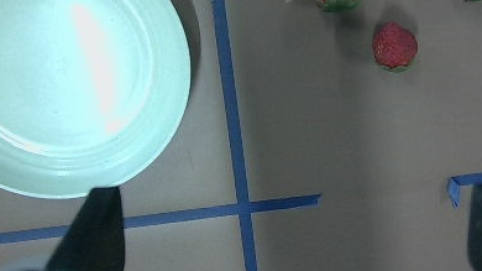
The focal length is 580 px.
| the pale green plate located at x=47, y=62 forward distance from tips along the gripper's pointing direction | 26.0 centimetres |
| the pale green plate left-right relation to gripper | Left |
